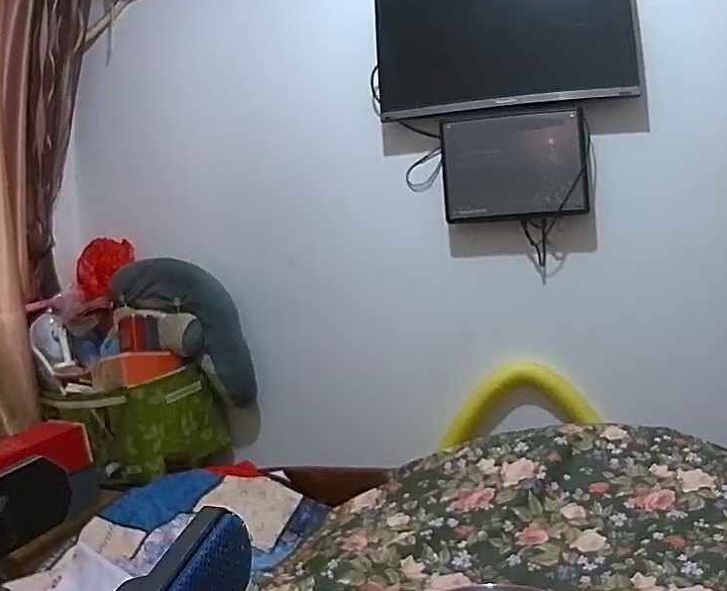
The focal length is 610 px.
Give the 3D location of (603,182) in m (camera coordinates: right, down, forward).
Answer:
(0.634, -0.314, 1.546)

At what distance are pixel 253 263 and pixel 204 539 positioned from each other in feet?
6.249

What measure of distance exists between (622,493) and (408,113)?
1237mm

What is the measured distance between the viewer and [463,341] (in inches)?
68.53

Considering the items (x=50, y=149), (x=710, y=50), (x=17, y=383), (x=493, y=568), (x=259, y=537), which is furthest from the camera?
(x=50, y=149)

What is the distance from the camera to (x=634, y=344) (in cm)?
155.9

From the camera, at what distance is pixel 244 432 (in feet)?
6.763

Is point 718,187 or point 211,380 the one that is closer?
point 718,187

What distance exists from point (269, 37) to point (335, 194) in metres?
0.596

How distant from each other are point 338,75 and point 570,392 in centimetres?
117.0

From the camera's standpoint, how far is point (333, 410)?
1917 millimetres

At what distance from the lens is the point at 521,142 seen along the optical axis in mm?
1546

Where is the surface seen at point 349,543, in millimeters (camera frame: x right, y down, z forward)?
(-29, 329, 776)

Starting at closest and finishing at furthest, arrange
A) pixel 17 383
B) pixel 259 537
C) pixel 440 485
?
pixel 440 485 → pixel 259 537 → pixel 17 383

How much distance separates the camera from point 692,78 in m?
1.419

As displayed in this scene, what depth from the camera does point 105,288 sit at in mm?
2101

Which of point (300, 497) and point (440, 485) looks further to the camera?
point (300, 497)

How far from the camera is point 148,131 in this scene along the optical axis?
210.8 centimetres

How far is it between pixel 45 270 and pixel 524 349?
1734mm

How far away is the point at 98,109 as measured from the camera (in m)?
2.202

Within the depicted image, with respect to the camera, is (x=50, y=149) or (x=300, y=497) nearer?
(x=300, y=497)

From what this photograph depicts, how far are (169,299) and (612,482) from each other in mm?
1520

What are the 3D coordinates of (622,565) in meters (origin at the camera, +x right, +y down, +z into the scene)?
(0.262, 0.284, 0.555)
